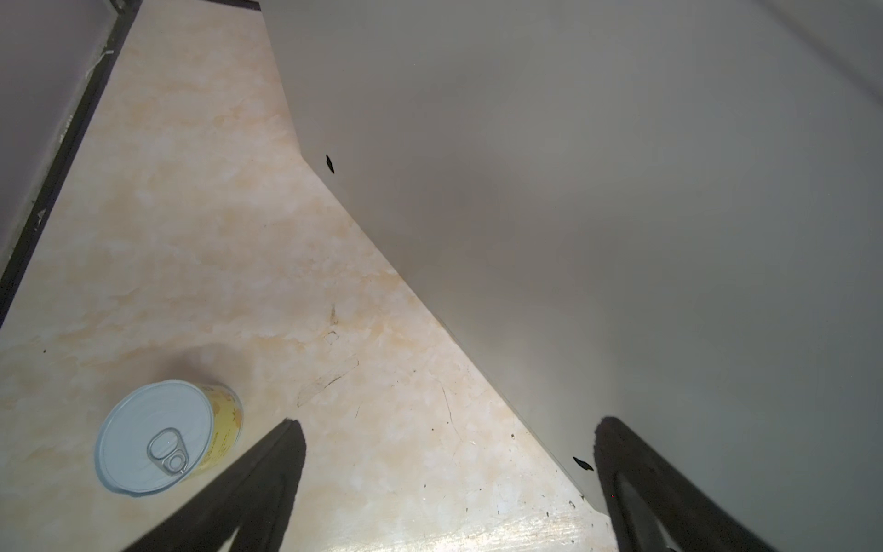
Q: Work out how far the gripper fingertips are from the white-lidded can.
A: 263mm
